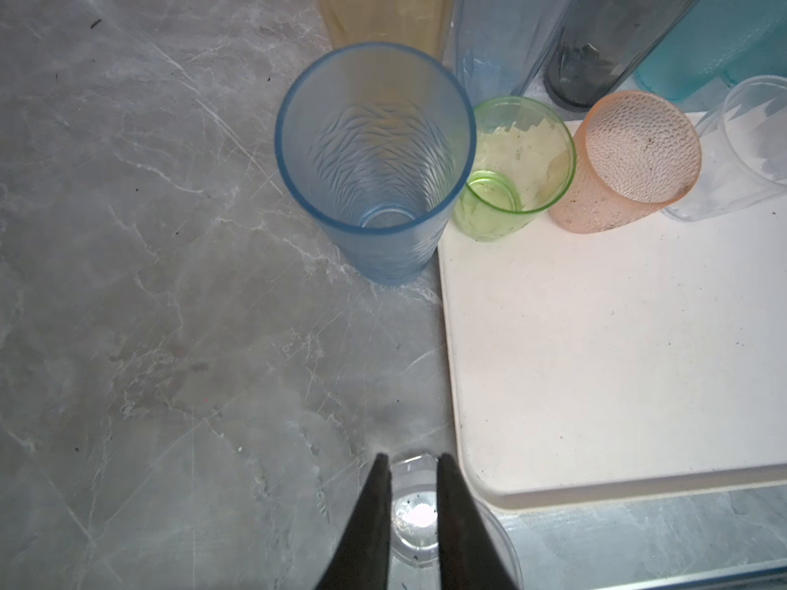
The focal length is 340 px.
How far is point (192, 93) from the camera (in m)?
0.301
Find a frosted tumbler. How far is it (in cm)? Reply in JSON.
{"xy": [768, 102], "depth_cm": 23.0}
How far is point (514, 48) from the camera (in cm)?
21.9
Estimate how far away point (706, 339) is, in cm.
26.1
